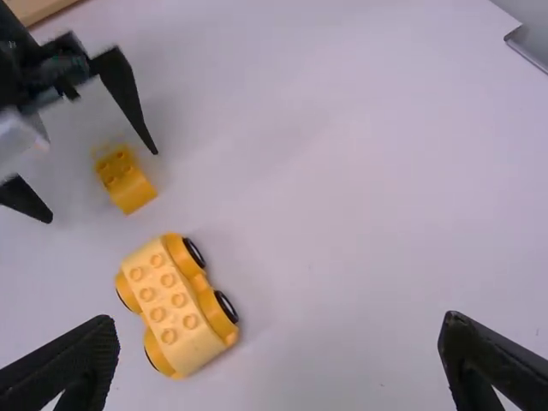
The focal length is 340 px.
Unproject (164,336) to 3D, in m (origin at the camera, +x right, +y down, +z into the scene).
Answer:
(-0.069, 0.079, 0.209)

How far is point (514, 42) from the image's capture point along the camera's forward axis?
1.031 ft

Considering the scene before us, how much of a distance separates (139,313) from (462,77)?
1.108 feet

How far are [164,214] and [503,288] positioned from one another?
0.868 ft

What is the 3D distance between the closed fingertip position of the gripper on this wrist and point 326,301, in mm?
159

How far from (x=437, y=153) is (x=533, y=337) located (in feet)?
0.490

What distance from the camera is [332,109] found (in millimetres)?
304

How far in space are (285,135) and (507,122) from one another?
19.0 cm

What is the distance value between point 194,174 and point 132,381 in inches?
6.53

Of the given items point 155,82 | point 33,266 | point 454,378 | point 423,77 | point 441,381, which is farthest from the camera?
point 155,82

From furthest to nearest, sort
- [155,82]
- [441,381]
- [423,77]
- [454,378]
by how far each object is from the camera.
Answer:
[155,82], [423,77], [441,381], [454,378]

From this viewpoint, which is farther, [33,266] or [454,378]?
[33,266]

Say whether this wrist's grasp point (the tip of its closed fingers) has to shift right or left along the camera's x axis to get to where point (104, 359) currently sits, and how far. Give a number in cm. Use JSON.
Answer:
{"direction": "left", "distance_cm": 4.6}

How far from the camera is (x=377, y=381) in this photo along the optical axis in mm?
225

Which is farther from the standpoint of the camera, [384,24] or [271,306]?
[384,24]

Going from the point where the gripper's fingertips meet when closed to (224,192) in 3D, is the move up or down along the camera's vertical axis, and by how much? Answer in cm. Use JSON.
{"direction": "up", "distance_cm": 4.9}

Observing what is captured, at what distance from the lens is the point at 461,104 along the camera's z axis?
295 mm

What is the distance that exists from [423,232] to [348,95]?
0.140 m

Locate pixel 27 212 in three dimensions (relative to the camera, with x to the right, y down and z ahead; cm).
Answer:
(-18.2, 0.2, 24.5)

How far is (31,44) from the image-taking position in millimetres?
205

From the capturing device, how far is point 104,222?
0.284 m

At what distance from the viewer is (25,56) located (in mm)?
199

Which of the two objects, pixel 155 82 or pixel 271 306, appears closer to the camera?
pixel 271 306

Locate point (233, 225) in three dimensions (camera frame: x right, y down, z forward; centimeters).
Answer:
(-3.4, 1.3, 27.2)

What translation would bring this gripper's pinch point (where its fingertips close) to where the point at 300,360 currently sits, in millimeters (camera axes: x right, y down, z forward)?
(17, 71, 138)

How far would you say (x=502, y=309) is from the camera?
0.767 feet

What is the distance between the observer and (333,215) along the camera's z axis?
0.881ft
